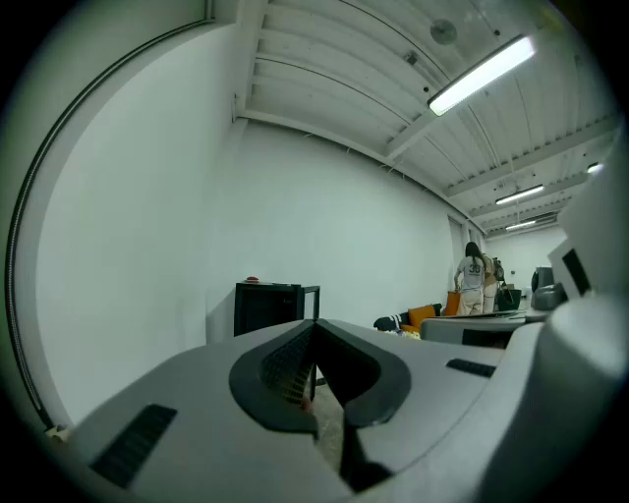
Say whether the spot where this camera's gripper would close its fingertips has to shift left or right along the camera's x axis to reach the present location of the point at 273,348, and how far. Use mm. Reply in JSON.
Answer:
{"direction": "left", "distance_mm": 28}

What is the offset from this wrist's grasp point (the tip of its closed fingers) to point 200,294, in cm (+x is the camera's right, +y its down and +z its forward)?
(-82.8, 27.3, 79.2)

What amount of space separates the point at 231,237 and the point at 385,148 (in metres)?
2.15

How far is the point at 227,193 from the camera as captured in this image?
1.11 m

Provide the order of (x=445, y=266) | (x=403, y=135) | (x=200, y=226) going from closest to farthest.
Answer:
1. (x=200, y=226)
2. (x=403, y=135)
3. (x=445, y=266)

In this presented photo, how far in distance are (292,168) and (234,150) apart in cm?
58.2

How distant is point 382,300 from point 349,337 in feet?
5.63

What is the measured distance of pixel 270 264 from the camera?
1174mm

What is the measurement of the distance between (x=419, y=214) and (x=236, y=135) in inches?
105.28

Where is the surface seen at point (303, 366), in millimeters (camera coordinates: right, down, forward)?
(-7, 82, 88)

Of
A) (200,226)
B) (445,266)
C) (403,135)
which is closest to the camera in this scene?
(200,226)

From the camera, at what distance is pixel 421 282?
1834mm

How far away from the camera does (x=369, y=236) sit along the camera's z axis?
1.58m

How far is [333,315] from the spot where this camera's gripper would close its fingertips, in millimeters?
1329

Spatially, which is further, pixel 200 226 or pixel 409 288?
pixel 409 288

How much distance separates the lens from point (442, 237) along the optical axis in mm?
2306

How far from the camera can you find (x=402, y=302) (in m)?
1.64

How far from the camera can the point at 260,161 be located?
1.25 m

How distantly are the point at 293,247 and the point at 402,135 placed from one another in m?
1.89

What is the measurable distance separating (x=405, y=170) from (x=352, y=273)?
179.1 cm

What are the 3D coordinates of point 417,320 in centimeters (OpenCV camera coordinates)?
(123.5, 85.2, 146.0)

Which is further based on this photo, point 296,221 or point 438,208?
point 438,208

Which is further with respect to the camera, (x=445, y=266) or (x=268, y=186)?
(x=445, y=266)

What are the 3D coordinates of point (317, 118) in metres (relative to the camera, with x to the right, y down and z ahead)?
(0.052, -1.466, 1.343)

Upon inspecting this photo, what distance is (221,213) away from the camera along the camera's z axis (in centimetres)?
107.6

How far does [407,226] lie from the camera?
1880mm

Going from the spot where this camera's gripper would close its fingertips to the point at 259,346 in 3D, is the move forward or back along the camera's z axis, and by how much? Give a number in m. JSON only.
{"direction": "back", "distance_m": 0.042}
